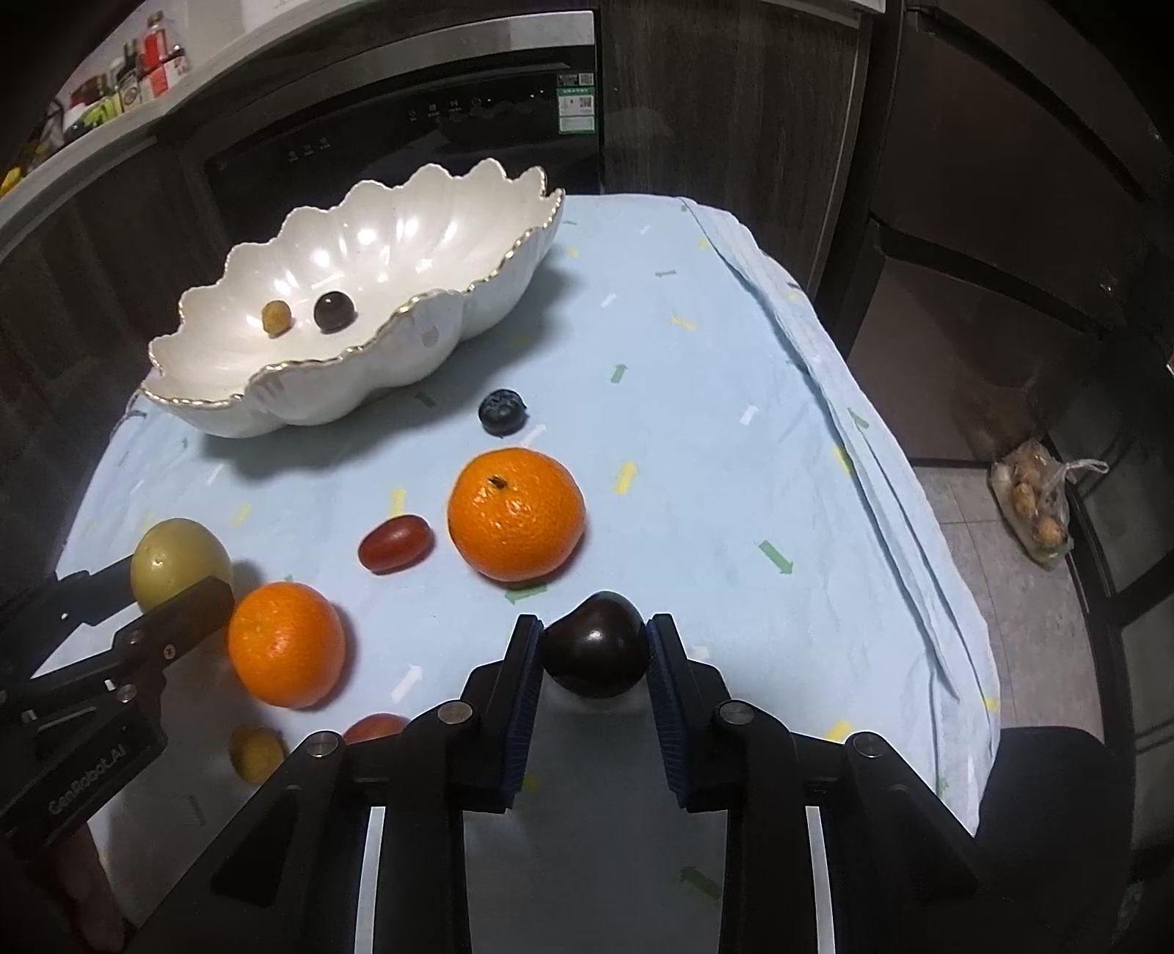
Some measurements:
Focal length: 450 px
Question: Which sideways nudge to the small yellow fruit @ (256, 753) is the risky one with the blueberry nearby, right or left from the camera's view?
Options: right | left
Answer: right

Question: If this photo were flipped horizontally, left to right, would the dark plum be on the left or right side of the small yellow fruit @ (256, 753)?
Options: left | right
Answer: left

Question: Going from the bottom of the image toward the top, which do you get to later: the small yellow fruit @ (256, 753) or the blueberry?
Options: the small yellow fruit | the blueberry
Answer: the blueberry

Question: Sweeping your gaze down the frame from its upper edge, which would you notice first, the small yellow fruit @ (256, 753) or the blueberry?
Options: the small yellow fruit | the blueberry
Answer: the blueberry

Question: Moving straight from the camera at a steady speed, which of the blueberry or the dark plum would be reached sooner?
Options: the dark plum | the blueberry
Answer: the dark plum

